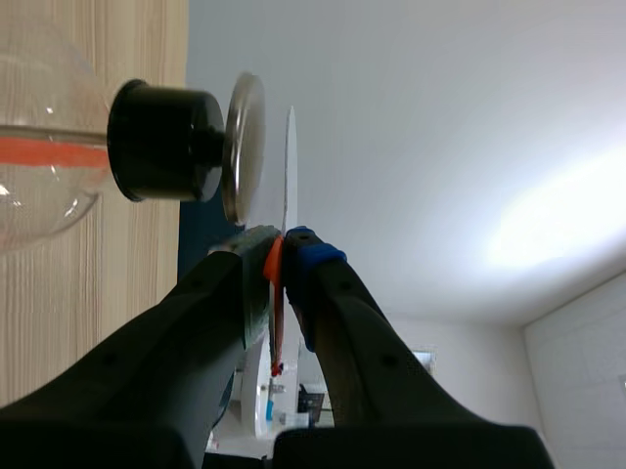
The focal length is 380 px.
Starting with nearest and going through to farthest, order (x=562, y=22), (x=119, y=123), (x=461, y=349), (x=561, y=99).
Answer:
(x=119, y=123), (x=562, y=22), (x=561, y=99), (x=461, y=349)

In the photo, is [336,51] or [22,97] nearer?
[22,97]

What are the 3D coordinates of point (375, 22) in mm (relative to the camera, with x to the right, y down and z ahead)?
(137, -513, 930)

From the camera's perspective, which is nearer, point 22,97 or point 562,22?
point 22,97

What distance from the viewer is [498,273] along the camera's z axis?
2046 millimetres

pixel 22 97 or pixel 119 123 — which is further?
pixel 22 97

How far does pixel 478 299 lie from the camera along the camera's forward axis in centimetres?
235.5

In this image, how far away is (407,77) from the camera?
1057 mm

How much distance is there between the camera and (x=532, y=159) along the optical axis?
4.310ft

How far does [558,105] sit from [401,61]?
50.5cm

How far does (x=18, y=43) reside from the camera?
215mm

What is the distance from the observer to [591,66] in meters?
1.007

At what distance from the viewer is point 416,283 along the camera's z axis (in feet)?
7.231

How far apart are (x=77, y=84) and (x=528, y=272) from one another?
7.186 ft

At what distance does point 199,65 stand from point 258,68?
16.0 centimetres

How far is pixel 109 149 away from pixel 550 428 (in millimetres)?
2998

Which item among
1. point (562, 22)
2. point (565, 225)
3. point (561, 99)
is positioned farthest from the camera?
point (565, 225)

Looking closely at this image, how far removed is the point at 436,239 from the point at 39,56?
67.57 inches

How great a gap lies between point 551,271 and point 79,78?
224.6 cm

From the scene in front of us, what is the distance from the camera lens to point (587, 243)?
1.755 m

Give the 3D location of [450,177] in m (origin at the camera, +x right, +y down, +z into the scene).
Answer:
(0.485, -0.202, 1.411)

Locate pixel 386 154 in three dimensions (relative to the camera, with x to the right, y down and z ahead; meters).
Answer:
(0.234, -0.267, 1.324)

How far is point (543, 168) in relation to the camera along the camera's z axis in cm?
135.0
